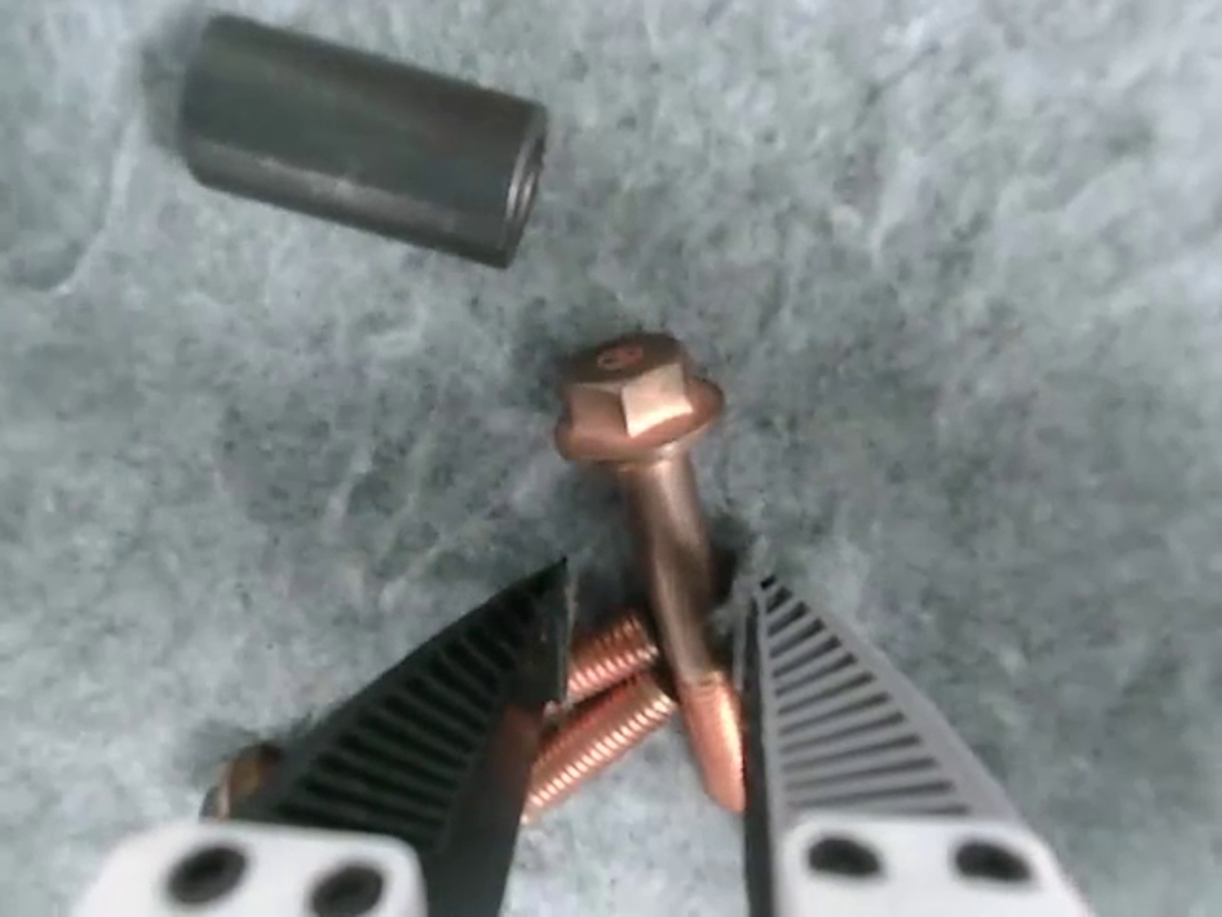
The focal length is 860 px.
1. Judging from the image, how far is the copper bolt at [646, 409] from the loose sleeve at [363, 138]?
The distance is about 3.9 cm.
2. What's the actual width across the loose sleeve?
My estimate is 1.6 cm.
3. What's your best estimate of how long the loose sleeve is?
I'd guess 3.4 cm.
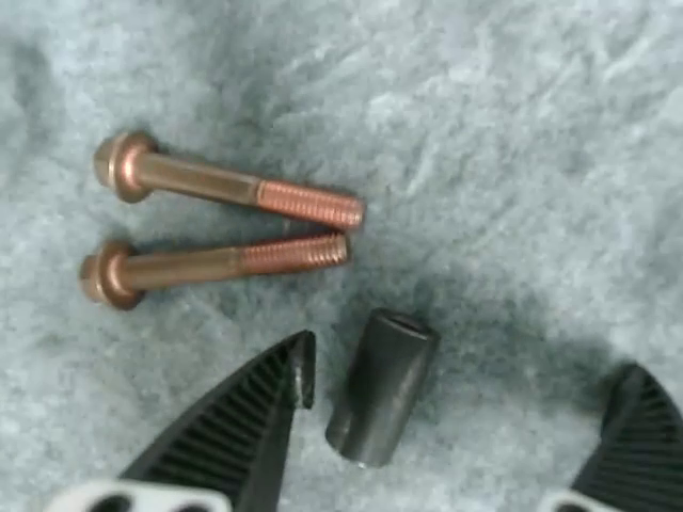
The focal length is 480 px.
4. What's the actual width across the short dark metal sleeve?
My estimate is 1.8 cm.
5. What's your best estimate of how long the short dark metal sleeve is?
I'd guess 3.9 cm.
